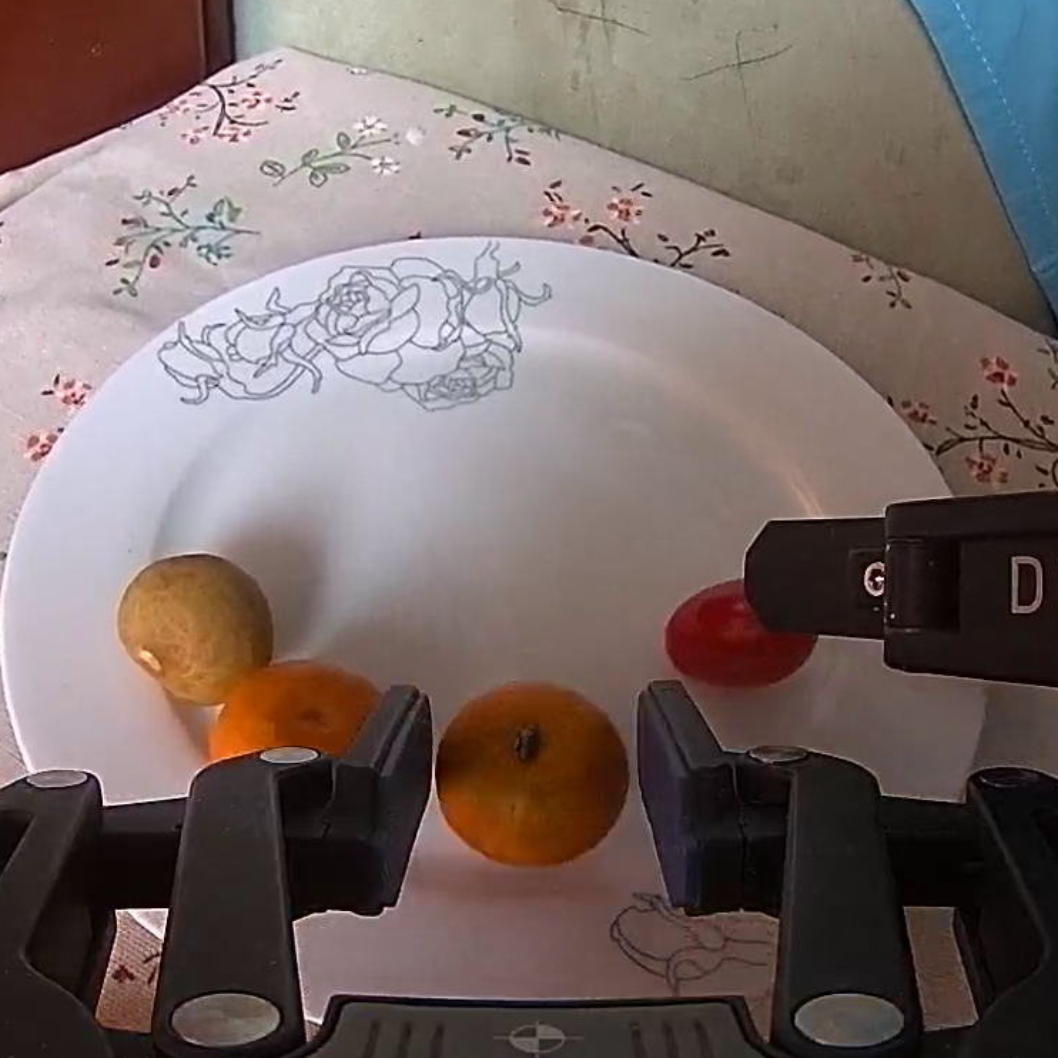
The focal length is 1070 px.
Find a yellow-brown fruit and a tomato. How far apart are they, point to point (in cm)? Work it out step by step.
Yellow-brown fruit: at (194, 643), depth ≈ 17.9 cm
Tomato: at (735, 636), depth ≈ 19.2 cm
Gap across the image ≈ 9.7 cm
Depth gap = 19.2 - 17.9 = 1.3 cm
Straight-line distance = √(gap across the image² + depth gap²) = √(9.7² + 1.3²) = 9.8 cm
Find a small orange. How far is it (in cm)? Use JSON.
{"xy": [290, 710], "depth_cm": 16.6}
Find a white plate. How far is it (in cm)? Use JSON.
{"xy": [542, 495], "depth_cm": 23.6}
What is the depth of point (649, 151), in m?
0.331
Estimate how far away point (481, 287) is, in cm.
27.4
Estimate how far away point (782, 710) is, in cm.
20.1
